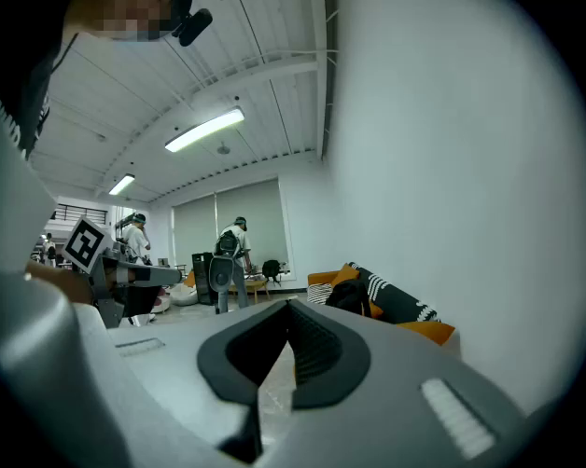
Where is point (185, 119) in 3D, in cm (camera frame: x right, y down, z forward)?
(-141.8, -152.4, 127.0)

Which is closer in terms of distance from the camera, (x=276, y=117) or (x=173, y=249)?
(x=276, y=117)

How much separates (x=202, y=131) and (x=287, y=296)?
2862 millimetres

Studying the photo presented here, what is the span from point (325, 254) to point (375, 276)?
1.513m

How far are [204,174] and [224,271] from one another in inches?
99.15

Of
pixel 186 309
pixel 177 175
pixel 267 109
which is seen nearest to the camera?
pixel 267 109

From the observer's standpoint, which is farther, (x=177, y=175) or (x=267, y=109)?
(x=177, y=175)

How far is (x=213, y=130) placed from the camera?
4.288 feet

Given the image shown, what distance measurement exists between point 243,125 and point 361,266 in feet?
8.227

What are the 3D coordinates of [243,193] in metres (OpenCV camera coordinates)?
(-1.150, -0.940, 3.087)

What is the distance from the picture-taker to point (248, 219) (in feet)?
10.001

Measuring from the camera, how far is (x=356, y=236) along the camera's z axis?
1.615 meters

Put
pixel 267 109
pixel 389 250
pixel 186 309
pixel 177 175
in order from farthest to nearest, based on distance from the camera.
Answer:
pixel 177 175 → pixel 186 309 → pixel 267 109 → pixel 389 250

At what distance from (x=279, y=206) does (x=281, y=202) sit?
0.499 feet

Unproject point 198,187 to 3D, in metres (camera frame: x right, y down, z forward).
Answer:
(-2.415, -1.185, 3.104)

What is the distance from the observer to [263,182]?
3019 millimetres

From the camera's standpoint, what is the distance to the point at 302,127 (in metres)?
1.964

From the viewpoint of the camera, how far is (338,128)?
60.28 inches

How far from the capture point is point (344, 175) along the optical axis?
1.720m

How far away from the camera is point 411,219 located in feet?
2.160

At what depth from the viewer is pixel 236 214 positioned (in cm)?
309.7

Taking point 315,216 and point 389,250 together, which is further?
point 315,216

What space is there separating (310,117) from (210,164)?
213.2 centimetres
